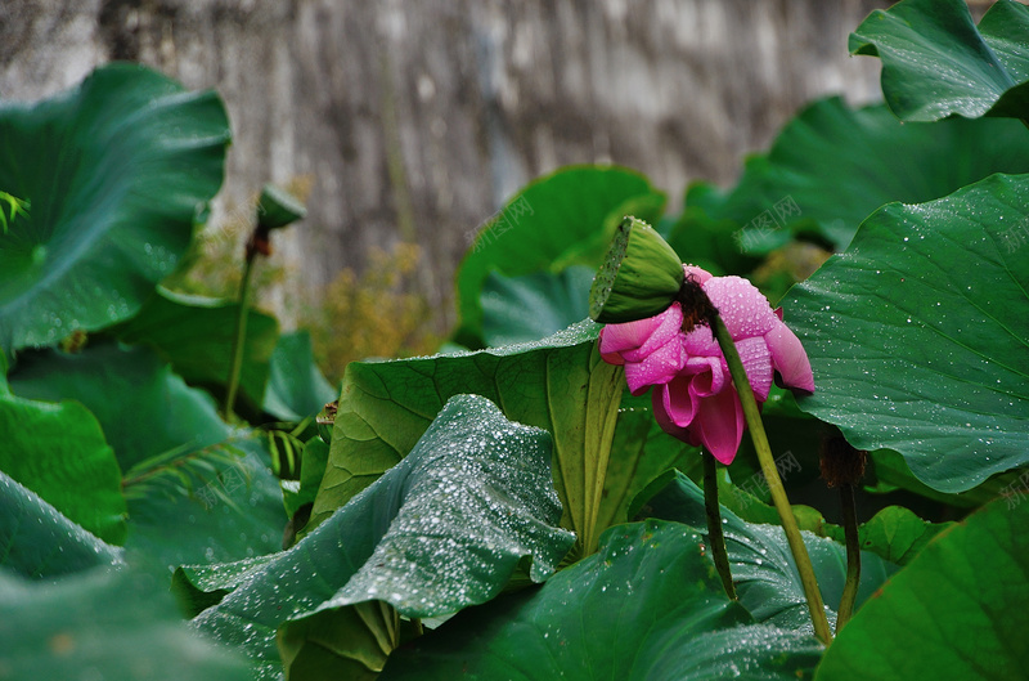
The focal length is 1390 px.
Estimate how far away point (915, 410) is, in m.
1.131
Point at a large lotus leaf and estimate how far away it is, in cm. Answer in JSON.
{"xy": [612, 625], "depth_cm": 97.5}
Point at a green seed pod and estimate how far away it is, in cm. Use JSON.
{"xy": [636, 276], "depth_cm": 94.1}
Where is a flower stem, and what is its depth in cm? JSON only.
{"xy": [773, 480], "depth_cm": 99.2}
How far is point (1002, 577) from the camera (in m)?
0.903
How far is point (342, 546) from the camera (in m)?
1.046
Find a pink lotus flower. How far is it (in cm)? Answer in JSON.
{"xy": [704, 363], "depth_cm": 103.0}
